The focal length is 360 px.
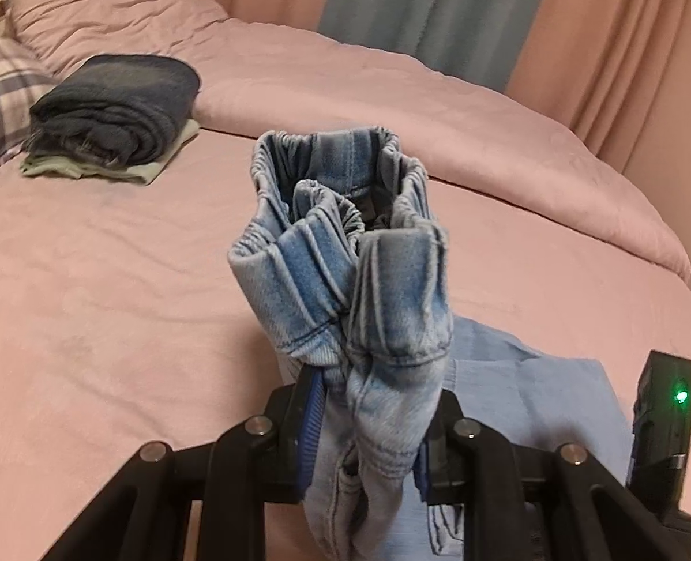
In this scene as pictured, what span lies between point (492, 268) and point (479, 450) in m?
0.358

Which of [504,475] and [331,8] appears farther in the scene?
[331,8]

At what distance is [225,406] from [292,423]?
0.137m

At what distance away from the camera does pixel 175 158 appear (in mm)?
412

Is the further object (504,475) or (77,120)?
(77,120)

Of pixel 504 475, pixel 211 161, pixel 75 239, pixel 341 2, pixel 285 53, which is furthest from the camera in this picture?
pixel 341 2

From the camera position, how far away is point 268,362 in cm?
23.0

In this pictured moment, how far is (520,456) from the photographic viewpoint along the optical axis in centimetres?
7.0

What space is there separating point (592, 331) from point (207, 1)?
126.7 cm

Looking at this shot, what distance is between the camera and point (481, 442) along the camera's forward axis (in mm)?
72

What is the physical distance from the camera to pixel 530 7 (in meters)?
0.887

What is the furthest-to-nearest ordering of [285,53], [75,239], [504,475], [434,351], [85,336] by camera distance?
1. [285,53]
2. [75,239]
3. [85,336]
4. [434,351]
5. [504,475]

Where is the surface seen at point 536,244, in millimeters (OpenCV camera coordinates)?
(286, -53, 480)

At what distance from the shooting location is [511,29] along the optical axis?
0.956 metres

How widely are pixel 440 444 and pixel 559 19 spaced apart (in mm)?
1530

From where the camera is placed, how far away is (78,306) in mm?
214

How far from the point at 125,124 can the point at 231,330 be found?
280mm

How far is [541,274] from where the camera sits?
1.364 ft

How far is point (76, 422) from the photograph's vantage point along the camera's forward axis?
15.4cm

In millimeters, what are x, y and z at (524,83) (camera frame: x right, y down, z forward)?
(682, -764, 1102)

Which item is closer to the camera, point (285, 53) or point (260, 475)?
point (260, 475)

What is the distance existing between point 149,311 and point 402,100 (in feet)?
1.992

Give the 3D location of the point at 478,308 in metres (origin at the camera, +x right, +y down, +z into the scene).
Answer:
(0.129, 0.027, 0.330)
